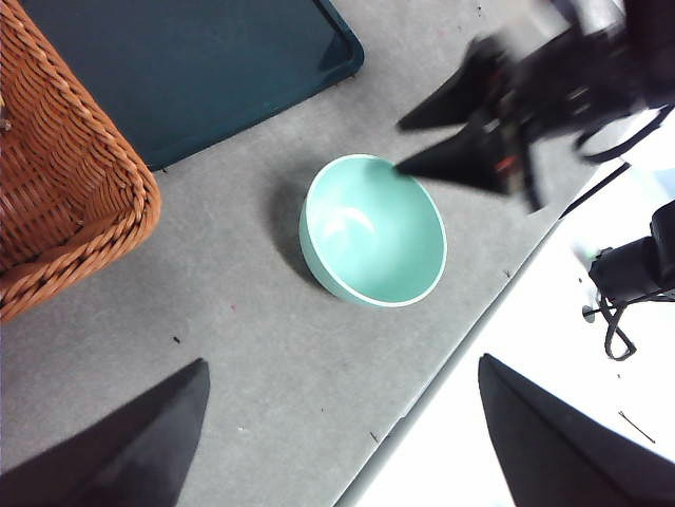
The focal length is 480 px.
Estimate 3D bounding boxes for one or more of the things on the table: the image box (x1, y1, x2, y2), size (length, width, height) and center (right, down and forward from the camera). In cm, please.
mint green bowl: [300, 155, 447, 307]; [12.0, 11.8, 5.5]; [2.1, -1.1, 37.7] cm

